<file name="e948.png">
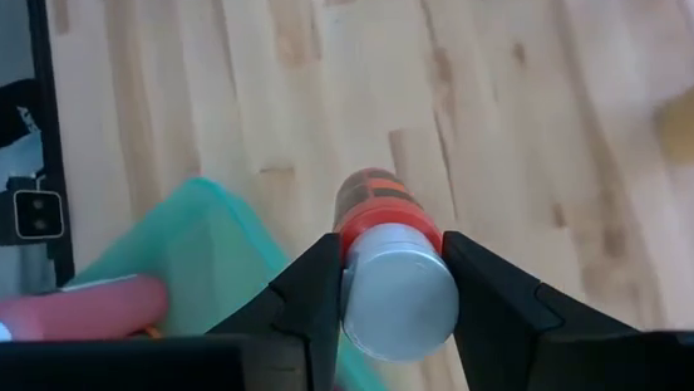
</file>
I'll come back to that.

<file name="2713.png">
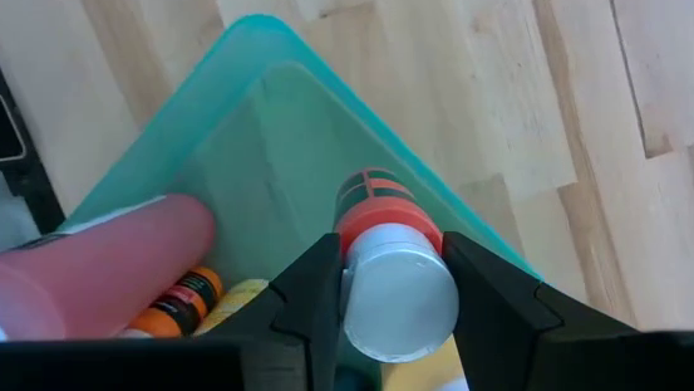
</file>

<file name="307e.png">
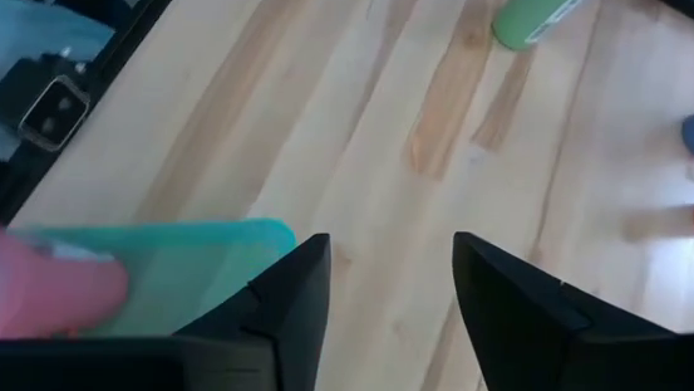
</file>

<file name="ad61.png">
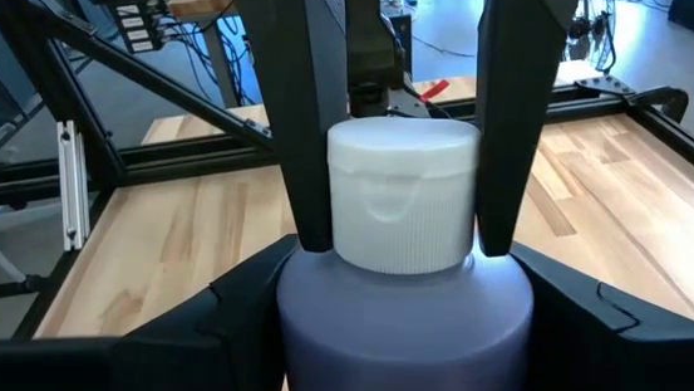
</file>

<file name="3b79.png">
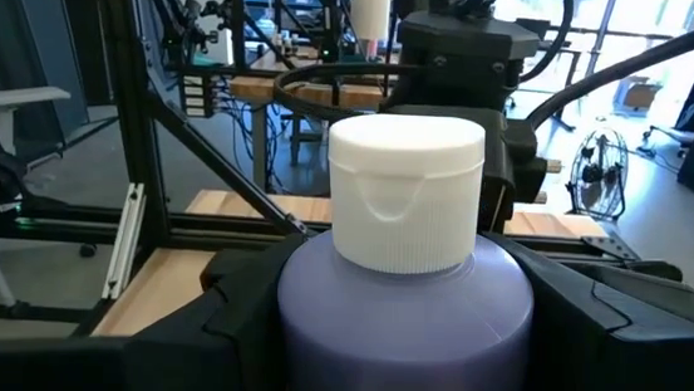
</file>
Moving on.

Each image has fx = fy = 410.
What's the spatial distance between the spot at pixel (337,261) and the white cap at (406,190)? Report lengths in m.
Just about 0.021 m.

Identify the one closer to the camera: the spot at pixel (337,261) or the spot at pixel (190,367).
The spot at pixel (190,367), I think.

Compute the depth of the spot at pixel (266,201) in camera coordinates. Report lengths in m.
Looks like 0.590 m.

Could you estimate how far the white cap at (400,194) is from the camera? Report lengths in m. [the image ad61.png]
The depth is 0.064 m.

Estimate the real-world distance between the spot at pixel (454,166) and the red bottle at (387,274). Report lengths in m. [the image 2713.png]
The distance is about 0.177 m.

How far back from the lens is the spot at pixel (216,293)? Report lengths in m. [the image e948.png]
About 0.377 m from the camera.

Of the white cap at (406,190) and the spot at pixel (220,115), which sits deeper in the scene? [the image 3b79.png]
That's the spot at pixel (220,115).

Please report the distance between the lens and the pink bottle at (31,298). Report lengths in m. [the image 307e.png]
About 0.165 m.

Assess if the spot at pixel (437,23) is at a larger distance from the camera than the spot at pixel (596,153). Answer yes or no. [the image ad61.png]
Yes

